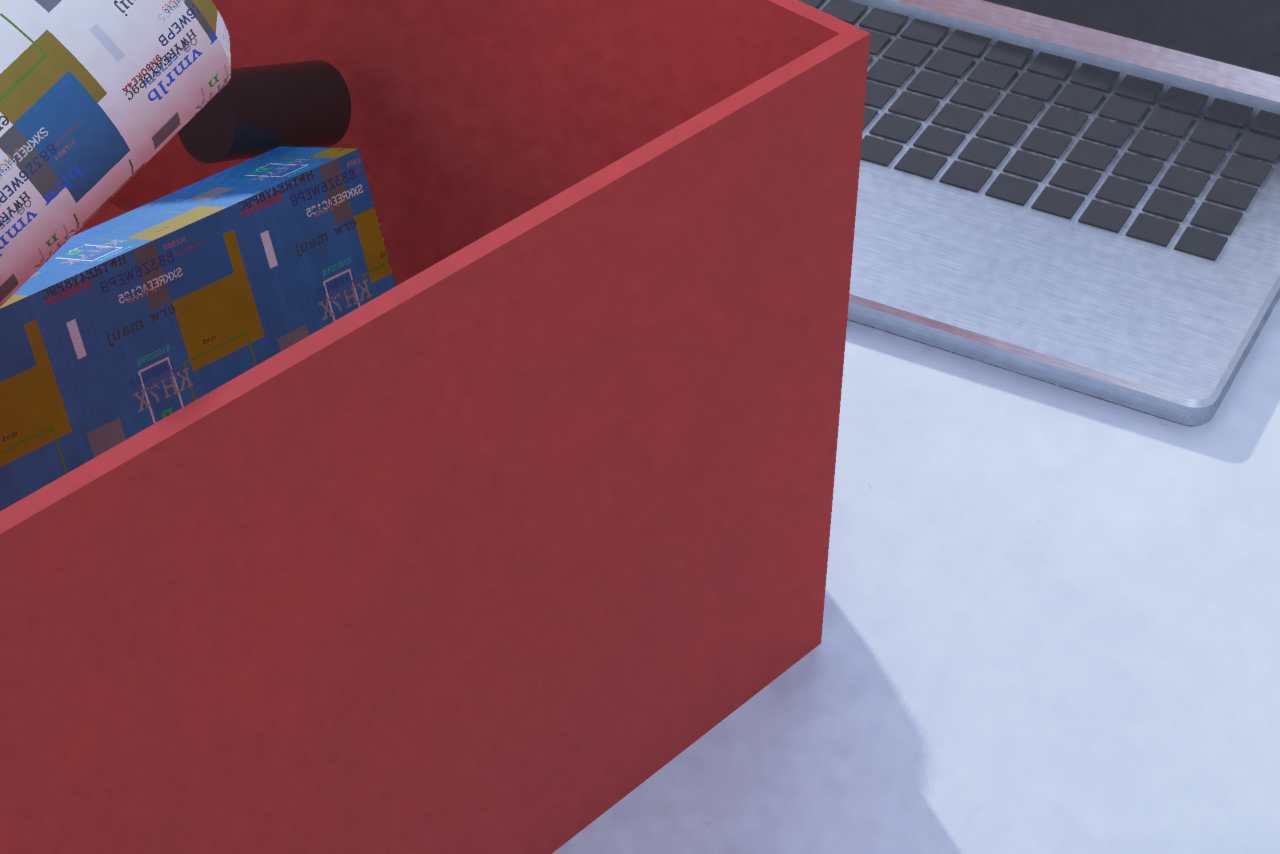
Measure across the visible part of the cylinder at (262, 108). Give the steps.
Real size ≈ 2.6 cm
Edges: (257, 66), (268, 150)
Size in pixels = √((268 − 257)² + (150 − 66)²) = 85 px
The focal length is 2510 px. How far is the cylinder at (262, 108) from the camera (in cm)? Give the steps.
Depth = focal length × real size / size in pixels = 2510 × 2.6 / 85 = 76.8 cm
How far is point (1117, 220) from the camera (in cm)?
95.5
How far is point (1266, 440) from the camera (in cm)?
87.4
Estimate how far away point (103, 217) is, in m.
0.965
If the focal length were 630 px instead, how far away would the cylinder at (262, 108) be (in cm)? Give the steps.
Depth = focal length × real size / size in pixels = 630 × 2.6 / 85 = 19.3 cm
